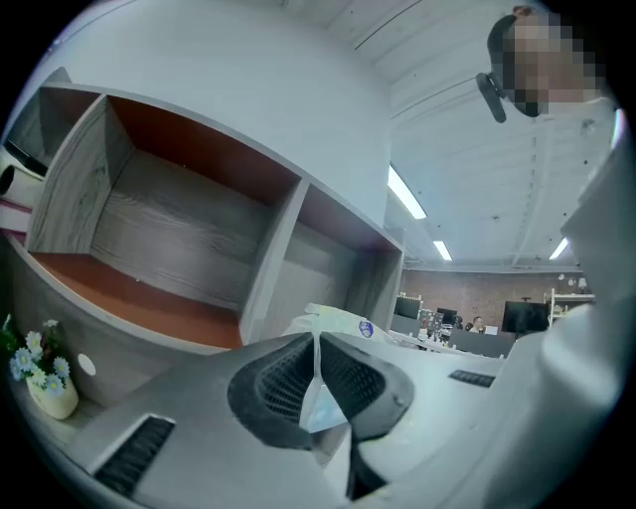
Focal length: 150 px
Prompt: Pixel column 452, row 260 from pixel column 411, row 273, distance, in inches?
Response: Best guess: 51.5 inches.

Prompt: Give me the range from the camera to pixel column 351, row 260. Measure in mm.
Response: About 392 millimeters.

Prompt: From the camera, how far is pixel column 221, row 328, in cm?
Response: I'd say 15.0 centimeters.

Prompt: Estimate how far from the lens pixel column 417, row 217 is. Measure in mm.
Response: It's roughly 1952 millimeters from the lens.

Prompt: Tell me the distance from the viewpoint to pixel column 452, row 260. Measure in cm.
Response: Somewhere near 336.6 centimeters.

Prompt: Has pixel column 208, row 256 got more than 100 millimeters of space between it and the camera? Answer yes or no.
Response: Yes.

